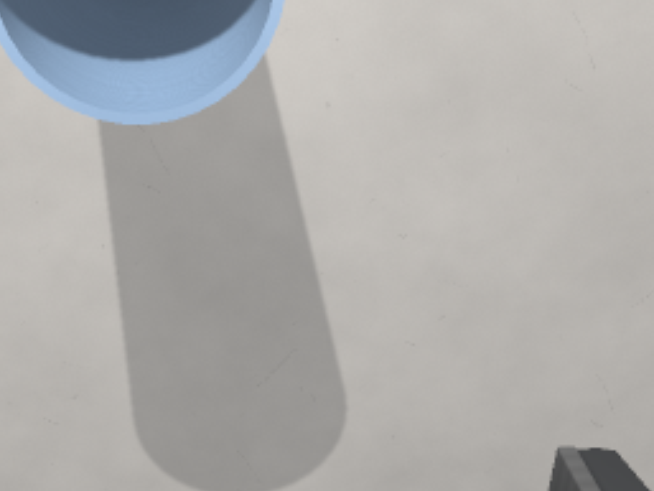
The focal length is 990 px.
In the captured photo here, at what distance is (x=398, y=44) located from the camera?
1.222ft

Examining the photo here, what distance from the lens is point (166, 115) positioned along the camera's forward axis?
25.7 cm

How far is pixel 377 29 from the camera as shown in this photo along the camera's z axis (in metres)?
0.369

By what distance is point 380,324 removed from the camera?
42.8cm

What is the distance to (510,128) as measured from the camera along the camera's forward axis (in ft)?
1.291

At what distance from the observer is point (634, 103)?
395mm

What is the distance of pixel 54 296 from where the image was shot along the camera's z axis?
403 millimetres
